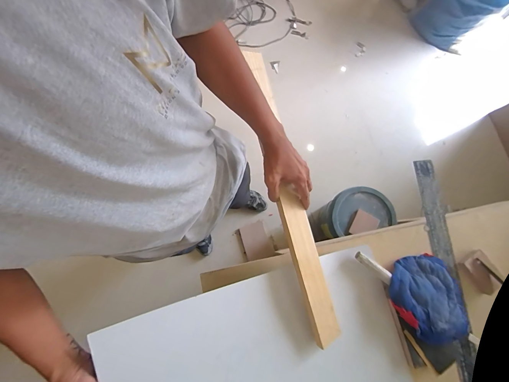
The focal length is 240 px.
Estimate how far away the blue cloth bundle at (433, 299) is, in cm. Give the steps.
Opposite edges: (428, 254), (428, 343)
True size: about 20.4 cm
Size in pixels = 343 - 254 = 89 px
Distance from the camera = focal length * true size / size in pixels = 240 * 20.4 / 89 = 55.0 cm
